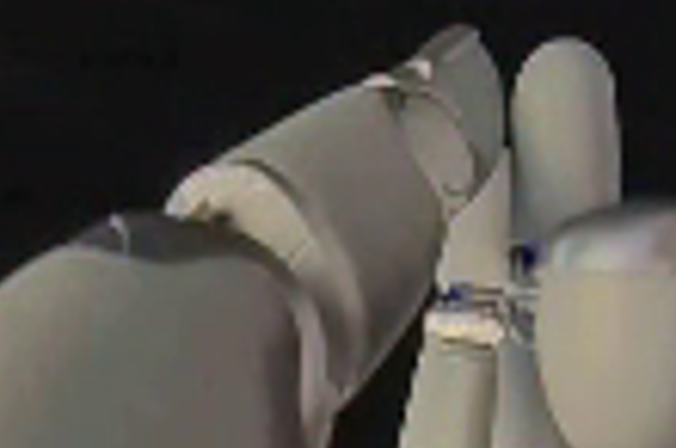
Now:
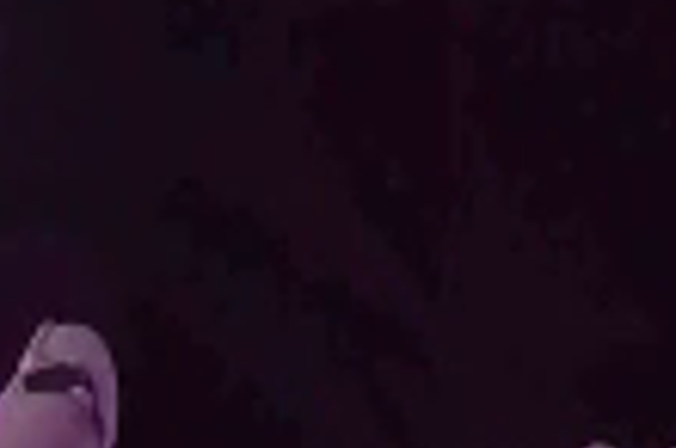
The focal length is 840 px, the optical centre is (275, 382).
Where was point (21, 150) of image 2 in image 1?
out of view
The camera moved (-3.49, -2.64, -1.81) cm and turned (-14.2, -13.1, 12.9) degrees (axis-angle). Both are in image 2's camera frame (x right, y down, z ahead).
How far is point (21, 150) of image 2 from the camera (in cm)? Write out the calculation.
Match in image 1: out of view, so can't triangulate
Depth by eye ≈ 79.3 cm
